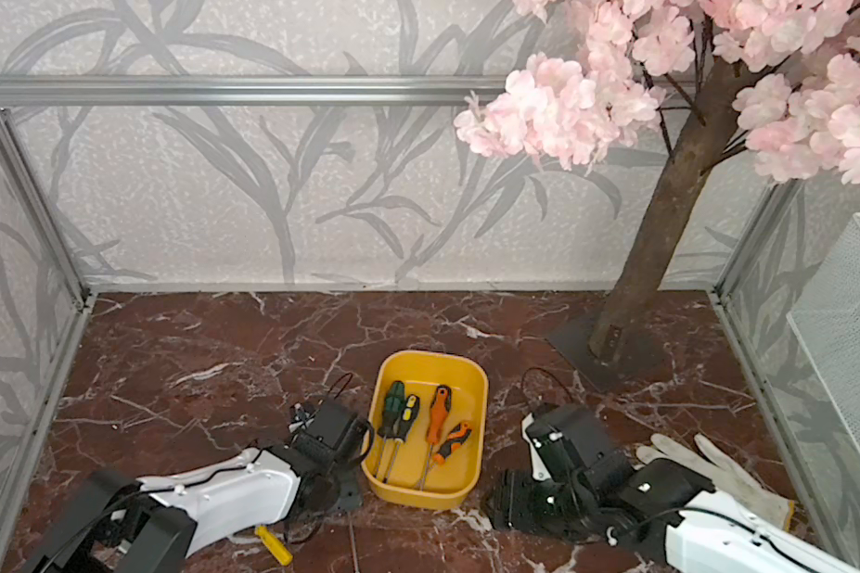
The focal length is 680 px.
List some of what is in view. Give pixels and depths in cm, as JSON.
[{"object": "dark metal tree base plate", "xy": [648, 361], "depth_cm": 112.6}]
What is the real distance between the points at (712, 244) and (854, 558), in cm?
54.2
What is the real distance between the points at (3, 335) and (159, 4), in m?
0.541
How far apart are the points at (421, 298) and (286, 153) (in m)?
0.347
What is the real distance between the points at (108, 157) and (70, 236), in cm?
19.0
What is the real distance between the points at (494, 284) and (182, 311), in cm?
56.7
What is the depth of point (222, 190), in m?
1.115
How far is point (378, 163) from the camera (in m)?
1.081
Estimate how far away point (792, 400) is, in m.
1.107
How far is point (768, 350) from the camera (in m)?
1.165
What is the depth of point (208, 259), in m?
1.222
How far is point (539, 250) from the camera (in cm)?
122.1
